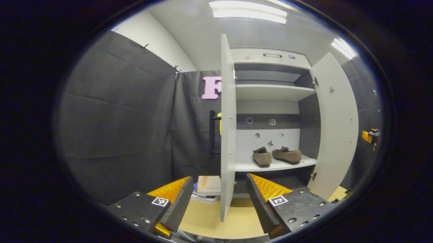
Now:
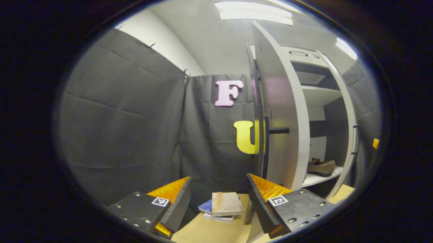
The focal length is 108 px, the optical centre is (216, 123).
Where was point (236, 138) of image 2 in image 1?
[219, 127]
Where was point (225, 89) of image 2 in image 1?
[211, 84]
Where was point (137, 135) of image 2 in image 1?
[135, 126]
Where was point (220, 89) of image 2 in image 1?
[206, 84]
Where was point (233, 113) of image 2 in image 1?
[217, 105]
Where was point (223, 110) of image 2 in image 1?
[208, 102]
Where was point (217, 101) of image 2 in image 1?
[203, 94]
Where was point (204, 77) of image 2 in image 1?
[193, 73]
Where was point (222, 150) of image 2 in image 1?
[207, 138]
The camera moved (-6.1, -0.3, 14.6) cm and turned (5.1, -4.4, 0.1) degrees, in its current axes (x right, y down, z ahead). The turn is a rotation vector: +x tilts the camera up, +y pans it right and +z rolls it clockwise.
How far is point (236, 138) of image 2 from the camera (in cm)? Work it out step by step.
Same point in image 1: (219, 127)
Lens distortion: small
With the camera's turn undone = (219, 127) rotated by (-5.1, 4.4, -0.1) degrees = (227, 137)
Parallax in x = 227 - 236 = -9 px, too small to triangulate
Estimated depth: about 93.2 cm
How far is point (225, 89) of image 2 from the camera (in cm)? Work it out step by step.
Same point in image 1: (211, 84)
Lens distortion: too large to triangulate
Estimated depth: about 112.7 cm
